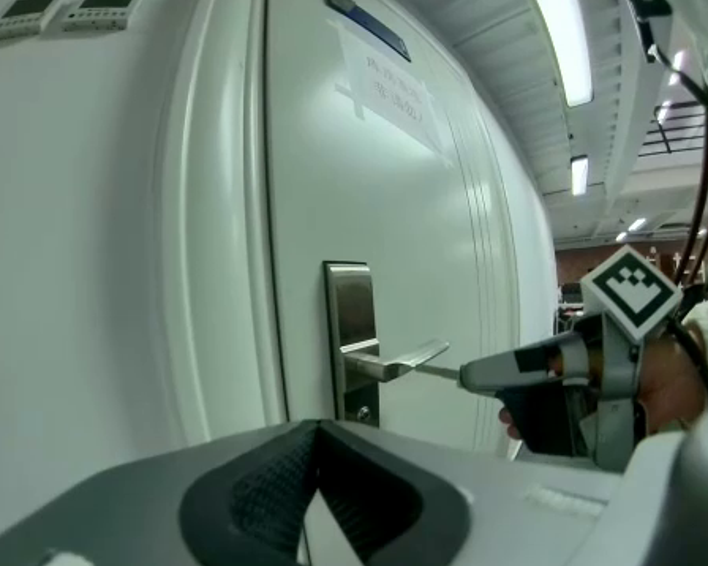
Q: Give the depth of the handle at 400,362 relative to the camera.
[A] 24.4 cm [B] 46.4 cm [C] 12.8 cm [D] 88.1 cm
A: [A] 24.4 cm
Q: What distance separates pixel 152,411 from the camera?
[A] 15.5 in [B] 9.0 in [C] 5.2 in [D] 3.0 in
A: [C] 5.2 in
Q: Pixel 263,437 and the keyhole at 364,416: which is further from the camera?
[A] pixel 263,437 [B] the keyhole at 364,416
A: [B] the keyhole at 364,416
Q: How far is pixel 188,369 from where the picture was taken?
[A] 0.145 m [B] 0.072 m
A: [A] 0.145 m
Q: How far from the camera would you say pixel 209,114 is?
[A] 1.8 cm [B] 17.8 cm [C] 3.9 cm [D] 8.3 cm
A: [B] 17.8 cm
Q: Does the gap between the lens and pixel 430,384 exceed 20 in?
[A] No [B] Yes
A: [A] No
